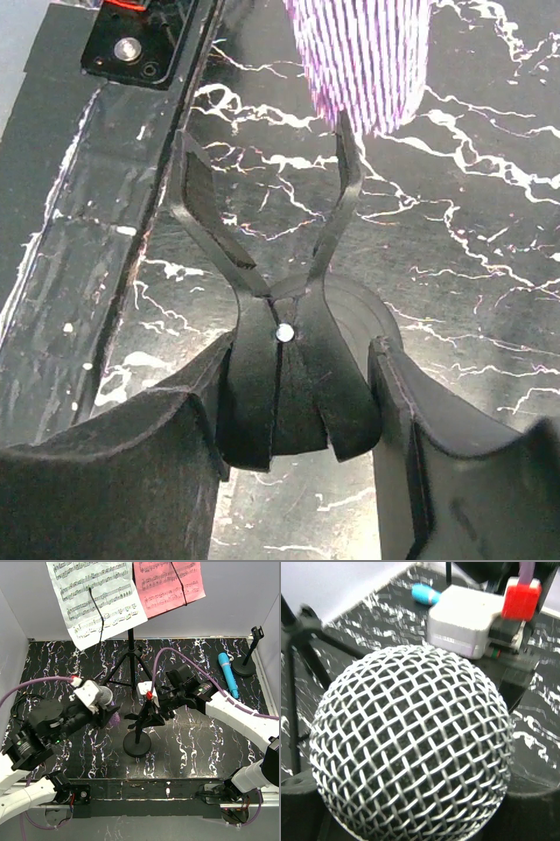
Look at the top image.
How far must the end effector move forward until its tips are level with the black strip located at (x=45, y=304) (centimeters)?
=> about 13.1 centimeters
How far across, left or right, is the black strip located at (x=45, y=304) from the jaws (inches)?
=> left 7.3 inches
